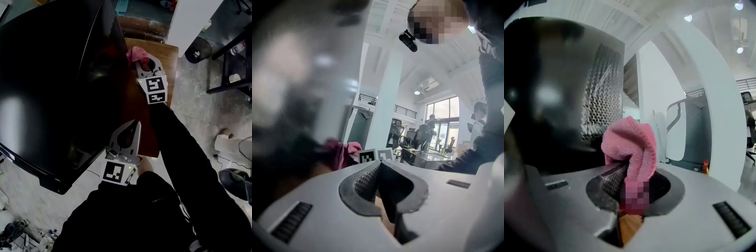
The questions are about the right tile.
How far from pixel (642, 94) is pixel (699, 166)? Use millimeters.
~1231 millimeters
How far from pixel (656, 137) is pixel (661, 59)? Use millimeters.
~2475 millimeters
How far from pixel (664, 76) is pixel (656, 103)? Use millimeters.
~1110 millimeters
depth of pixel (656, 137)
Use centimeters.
~116.3 centimeters
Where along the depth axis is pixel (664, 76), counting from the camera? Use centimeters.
~167.2 centimeters
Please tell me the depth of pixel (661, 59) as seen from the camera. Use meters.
~1.775 meters
